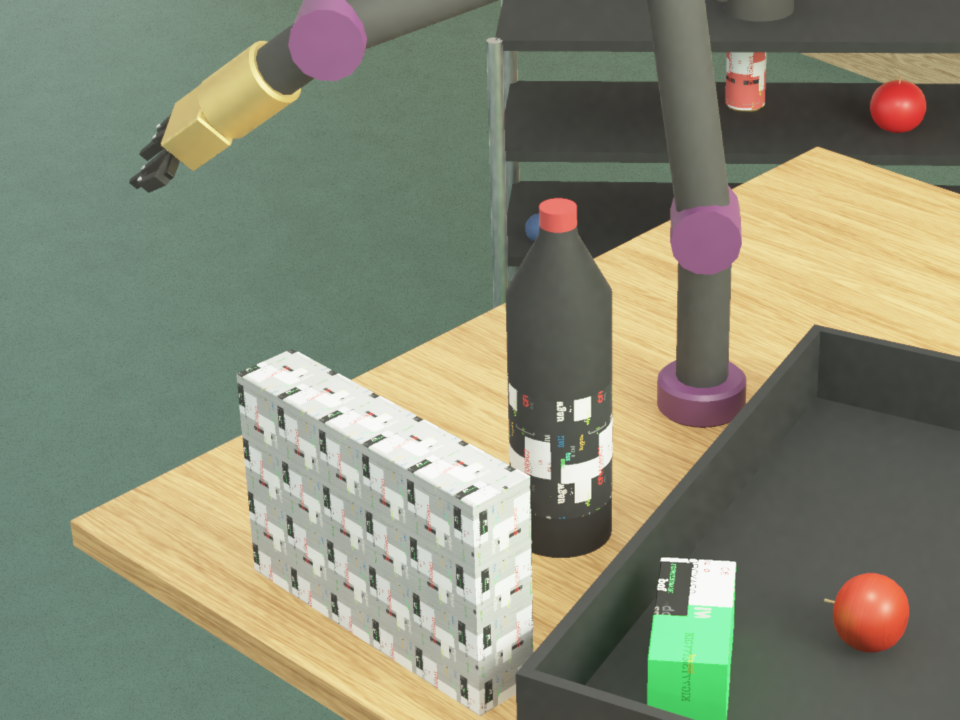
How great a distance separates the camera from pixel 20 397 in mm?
3634

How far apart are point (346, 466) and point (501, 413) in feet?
1.331

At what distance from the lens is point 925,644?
69.80 inches

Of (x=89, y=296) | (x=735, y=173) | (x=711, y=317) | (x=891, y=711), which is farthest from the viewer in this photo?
(x=735, y=173)

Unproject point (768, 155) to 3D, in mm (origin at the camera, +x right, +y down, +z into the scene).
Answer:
(373, -264, 2871)

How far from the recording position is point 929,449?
2.028m

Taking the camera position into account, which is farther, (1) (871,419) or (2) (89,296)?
(2) (89,296)

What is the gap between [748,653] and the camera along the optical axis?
5.804ft

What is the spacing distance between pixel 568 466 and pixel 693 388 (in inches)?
10.27

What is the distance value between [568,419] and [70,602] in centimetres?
148.0

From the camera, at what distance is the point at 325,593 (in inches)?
71.63

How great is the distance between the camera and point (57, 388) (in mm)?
3657

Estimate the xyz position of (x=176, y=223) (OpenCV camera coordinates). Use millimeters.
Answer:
(-573, -257, 4191)

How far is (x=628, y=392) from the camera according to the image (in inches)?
84.20

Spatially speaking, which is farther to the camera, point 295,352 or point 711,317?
point 711,317

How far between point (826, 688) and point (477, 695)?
27.2 centimetres

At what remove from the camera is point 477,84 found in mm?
4748
